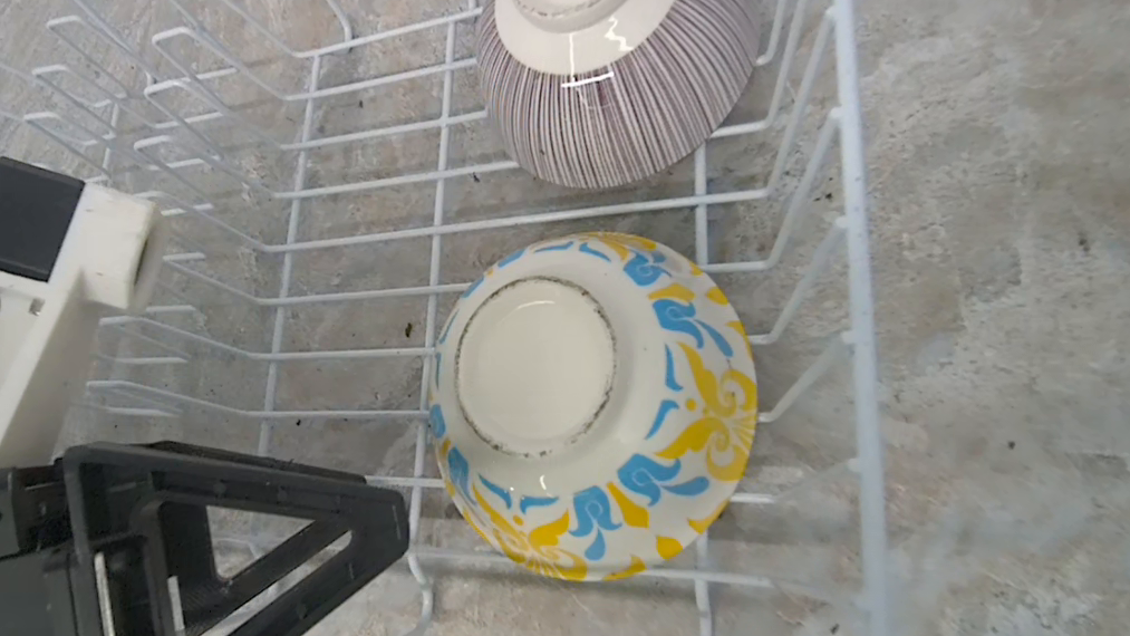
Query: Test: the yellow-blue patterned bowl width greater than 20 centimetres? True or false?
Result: false
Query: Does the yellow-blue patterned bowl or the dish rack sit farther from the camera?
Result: the dish rack
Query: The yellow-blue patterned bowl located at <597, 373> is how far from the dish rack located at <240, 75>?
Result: 33.5 centimetres
